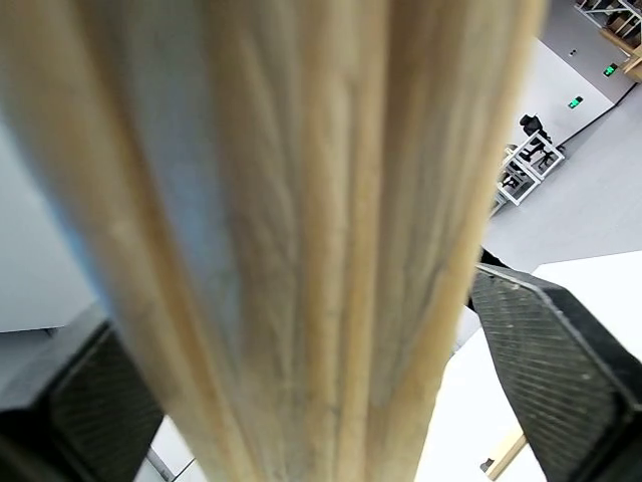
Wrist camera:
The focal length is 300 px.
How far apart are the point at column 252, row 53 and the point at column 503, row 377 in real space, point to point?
3.5 inches
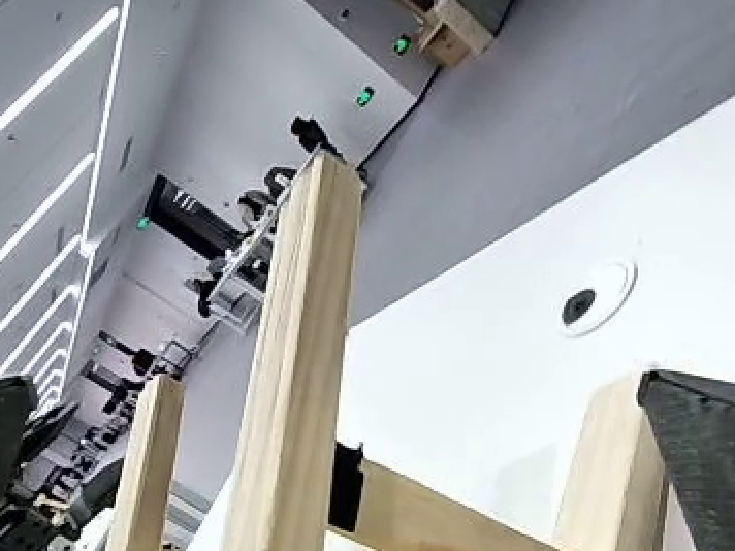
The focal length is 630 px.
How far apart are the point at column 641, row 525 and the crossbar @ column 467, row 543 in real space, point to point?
3.0 inches
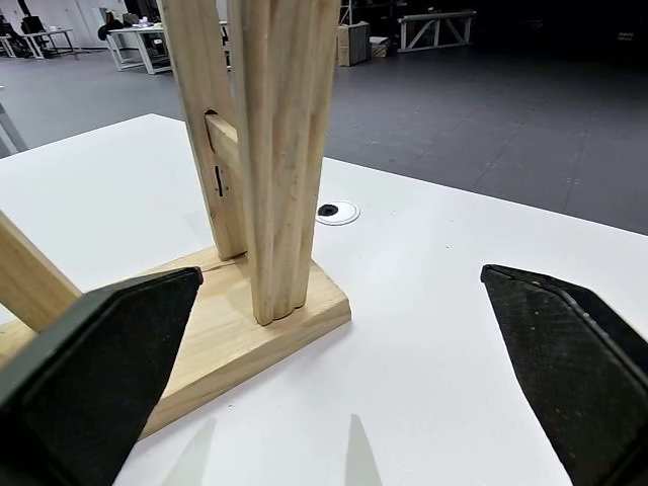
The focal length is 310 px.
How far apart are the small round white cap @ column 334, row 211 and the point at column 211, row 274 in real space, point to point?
6.9 inches
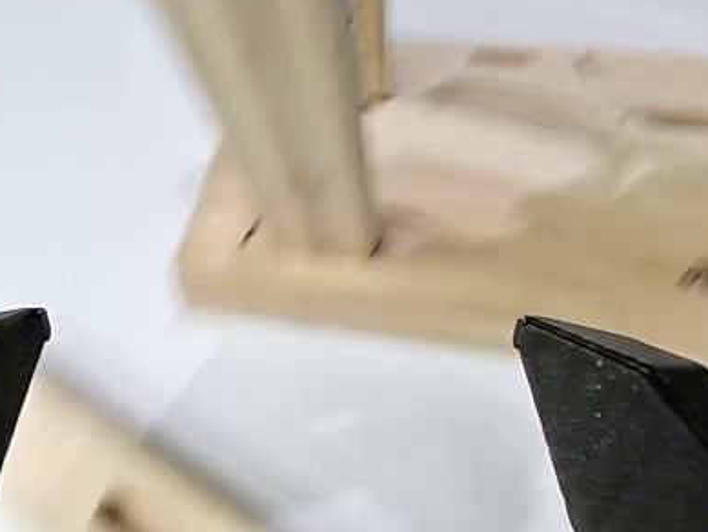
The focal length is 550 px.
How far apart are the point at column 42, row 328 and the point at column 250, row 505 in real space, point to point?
3.8 inches
